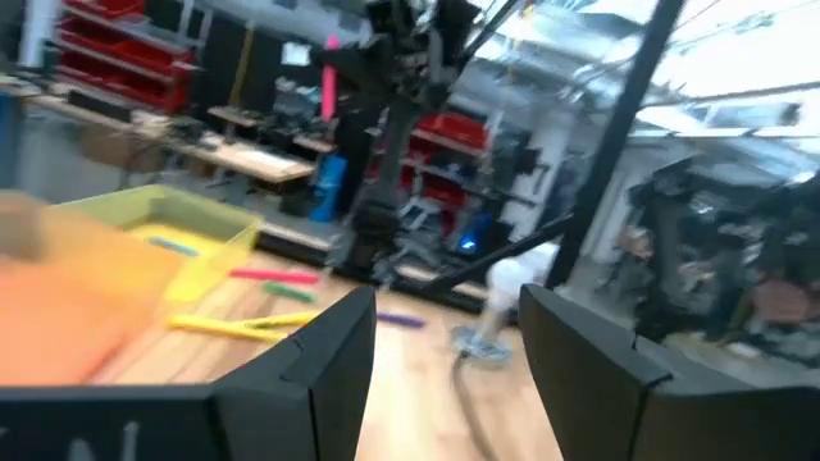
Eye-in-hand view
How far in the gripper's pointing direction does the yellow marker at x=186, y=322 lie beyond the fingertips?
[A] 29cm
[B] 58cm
[A] 29cm
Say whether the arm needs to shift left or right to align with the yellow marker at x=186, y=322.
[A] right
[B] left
[B] left
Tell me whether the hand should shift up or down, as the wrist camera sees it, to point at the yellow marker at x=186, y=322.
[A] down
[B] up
[A] down
